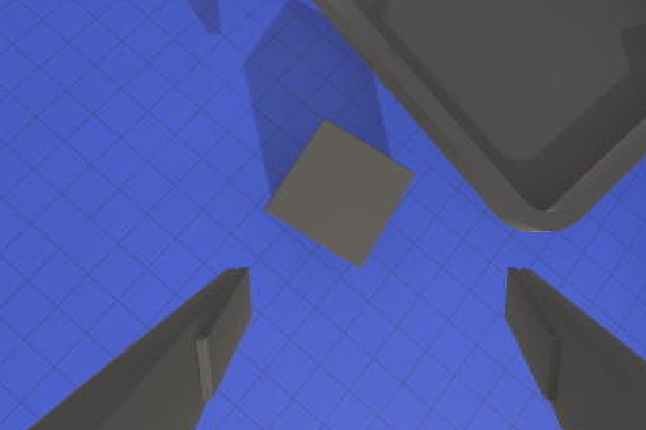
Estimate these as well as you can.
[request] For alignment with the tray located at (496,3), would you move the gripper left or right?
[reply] The tray located at (496,3)? right.
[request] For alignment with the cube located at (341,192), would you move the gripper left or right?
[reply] The cube located at (341,192)? left.
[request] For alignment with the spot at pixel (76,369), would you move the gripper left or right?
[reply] The spot at pixel (76,369)? left.
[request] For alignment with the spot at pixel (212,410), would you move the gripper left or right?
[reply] The spot at pixel (212,410)? left.
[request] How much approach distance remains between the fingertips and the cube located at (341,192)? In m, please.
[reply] Still 0.038 meters.
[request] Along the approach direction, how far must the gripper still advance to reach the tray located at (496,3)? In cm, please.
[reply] 11.5 centimeters more.
